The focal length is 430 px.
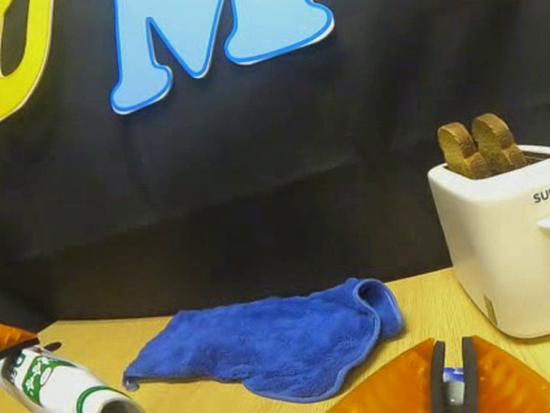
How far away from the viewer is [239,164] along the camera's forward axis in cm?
57.5

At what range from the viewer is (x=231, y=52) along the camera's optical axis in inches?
21.26

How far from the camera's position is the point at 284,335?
0.45 metres

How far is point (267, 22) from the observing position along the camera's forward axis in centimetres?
52.0

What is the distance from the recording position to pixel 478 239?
0.31 metres

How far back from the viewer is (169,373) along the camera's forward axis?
460 millimetres

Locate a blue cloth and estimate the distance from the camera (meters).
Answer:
[271, 340], 0.448 meters

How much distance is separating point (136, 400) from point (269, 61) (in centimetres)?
52.1

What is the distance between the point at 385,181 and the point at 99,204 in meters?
0.47

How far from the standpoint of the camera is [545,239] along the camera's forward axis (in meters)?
0.27

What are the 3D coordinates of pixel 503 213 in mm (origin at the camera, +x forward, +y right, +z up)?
(275, 170, -9)

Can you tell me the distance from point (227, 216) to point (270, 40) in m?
0.28

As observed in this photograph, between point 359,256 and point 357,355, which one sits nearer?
point 357,355

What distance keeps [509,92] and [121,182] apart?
23.99 inches

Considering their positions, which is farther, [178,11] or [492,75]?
[178,11]

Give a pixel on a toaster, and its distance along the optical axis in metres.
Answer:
(529,243), 0.272 metres

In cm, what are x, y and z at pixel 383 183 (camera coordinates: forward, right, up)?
(54.0, 14.5, 3.4)

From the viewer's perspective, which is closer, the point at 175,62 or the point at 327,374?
the point at 327,374

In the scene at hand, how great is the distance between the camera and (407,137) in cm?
52.3
